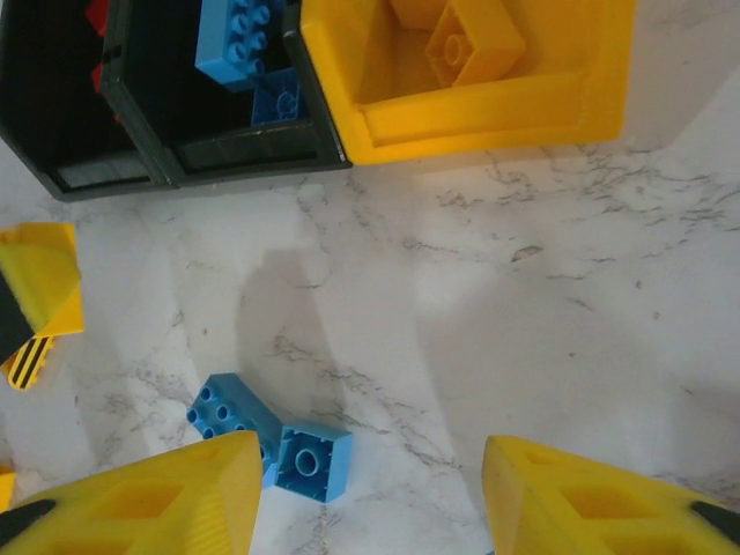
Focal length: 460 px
Q: To center the gripper on the blue eight-stud brick at (229,414), go left or right?
A: left
Q: Need the left-right offset of the small blue brick at (310,460) wrt the fingertips. Use cm.
A: 3.2 centimeters left
Q: How far does the camera sit from the small blue brick at (310,460) (cm)?
A: 23.0 centimeters
